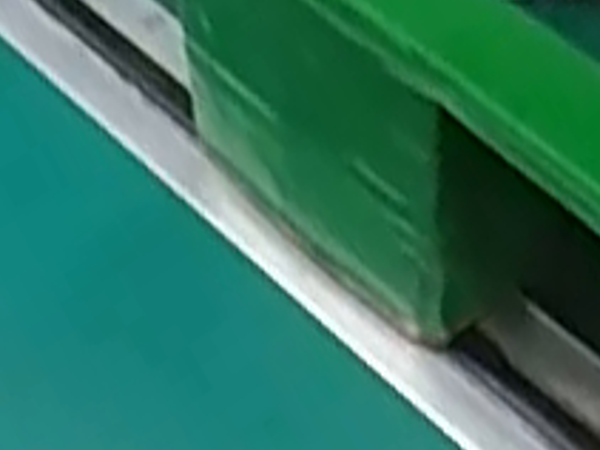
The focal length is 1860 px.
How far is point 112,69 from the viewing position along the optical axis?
1.671 ft

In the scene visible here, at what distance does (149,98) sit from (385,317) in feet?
0.332

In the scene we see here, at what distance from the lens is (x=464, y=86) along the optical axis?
0.359m

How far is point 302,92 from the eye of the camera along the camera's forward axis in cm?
41.2

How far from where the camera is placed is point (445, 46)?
0.363 metres

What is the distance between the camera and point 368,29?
1.211 feet

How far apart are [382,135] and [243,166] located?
7.1cm

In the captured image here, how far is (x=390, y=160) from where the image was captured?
1.317 feet

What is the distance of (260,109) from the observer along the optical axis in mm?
434

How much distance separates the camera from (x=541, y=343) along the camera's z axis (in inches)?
17.89

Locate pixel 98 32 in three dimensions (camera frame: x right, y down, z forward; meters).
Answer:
(-0.057, -0.054, 0.523)

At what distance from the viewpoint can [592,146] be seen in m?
0.338

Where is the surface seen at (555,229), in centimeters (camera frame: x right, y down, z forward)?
(6.3, 0.1, 45.5)

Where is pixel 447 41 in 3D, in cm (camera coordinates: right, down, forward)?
(2.9, -3.6, 36.3)
